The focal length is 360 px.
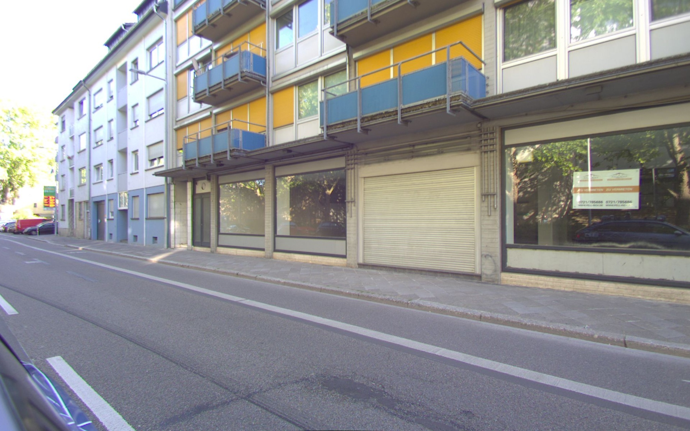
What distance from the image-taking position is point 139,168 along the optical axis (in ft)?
70.8

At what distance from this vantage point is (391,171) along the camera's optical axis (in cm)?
975

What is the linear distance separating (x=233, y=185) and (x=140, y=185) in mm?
8846

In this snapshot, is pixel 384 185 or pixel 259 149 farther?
pixel 259 149

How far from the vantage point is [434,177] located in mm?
8943

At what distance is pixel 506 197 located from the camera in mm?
7726

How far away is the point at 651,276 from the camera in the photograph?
6.20 meters

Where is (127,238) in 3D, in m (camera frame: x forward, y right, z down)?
(22.99, -13.61, 1.52)

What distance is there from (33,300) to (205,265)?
5.42m

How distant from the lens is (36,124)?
246 ft

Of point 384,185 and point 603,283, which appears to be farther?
point 384,185

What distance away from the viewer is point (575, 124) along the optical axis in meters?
6.95

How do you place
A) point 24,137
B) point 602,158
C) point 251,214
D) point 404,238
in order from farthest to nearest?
point 24,137
point 251,214
point 602,158
point 404,238

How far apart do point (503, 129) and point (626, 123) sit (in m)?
2.10

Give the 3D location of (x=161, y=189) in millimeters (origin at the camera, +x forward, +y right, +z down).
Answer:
(19571, -9739, -1319)

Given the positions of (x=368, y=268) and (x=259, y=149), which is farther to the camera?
(x=259, y=149)

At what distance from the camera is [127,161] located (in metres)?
25.2

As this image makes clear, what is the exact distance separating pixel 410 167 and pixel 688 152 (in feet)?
21.4

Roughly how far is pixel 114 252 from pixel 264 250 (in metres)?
10.2

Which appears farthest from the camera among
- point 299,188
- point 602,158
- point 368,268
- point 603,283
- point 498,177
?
point 299,188

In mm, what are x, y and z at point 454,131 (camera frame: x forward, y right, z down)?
(8453, 2702, -1902)

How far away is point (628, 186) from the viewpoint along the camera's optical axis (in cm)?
645

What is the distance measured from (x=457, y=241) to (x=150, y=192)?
1835 cm
